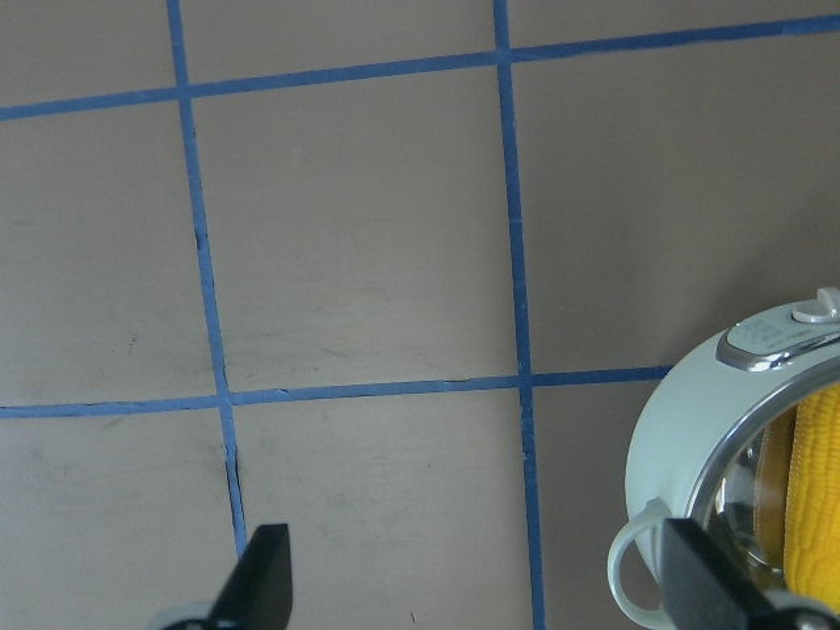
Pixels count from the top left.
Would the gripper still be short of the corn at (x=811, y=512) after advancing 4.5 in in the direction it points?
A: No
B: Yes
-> B: Yes
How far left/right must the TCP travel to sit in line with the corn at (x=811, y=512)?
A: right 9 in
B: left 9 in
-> A: right 9 in
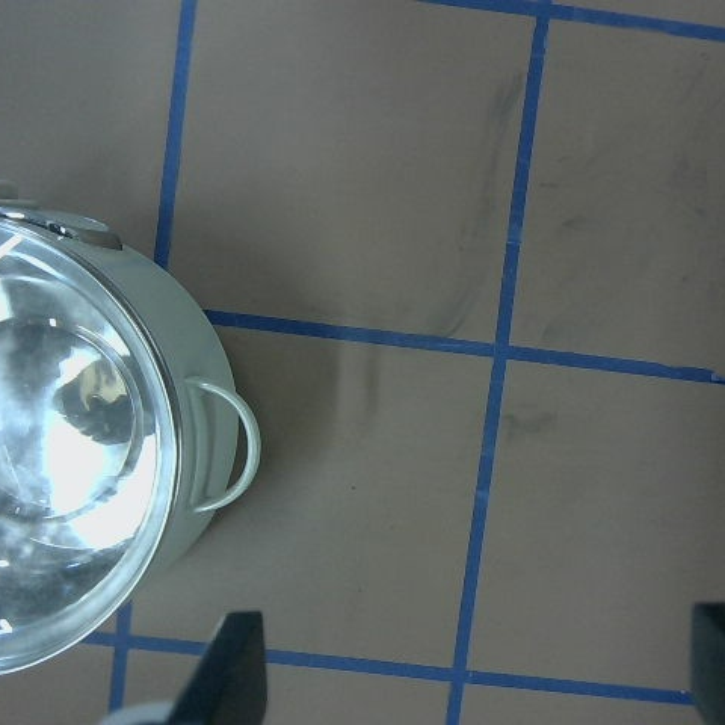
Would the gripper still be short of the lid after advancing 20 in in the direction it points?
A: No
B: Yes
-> A: No
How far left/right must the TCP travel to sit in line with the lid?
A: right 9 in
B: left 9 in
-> B: left 9 in
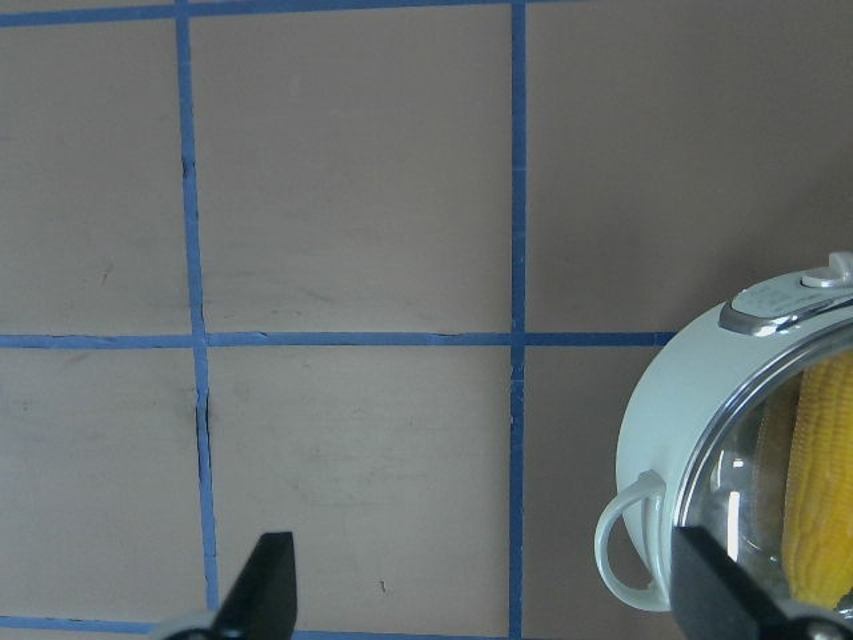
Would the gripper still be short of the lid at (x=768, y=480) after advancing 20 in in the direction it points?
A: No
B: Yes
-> A: No
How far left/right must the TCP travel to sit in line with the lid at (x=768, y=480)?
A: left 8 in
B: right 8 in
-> B: right 8 in
